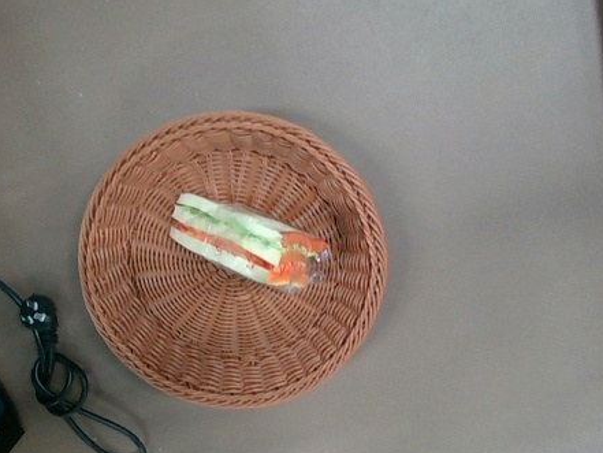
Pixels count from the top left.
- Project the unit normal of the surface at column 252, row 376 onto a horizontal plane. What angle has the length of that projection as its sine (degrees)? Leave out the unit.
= 55
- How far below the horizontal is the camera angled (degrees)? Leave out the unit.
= 78
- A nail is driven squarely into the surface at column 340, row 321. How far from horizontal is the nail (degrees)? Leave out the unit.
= 34
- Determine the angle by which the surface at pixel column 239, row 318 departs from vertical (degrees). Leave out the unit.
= 89
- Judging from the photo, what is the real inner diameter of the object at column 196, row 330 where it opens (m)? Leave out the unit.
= 0.271
